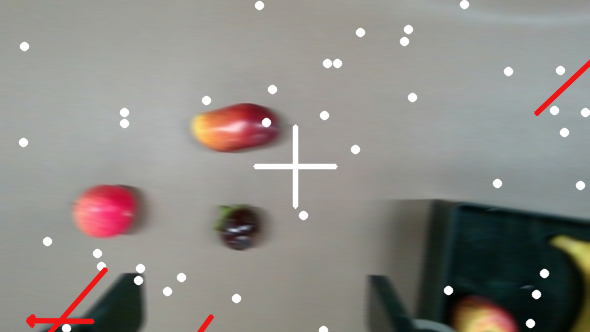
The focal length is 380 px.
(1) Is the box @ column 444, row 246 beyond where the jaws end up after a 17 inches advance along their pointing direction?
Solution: nope
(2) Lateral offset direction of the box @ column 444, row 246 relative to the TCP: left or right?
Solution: I'd say right.
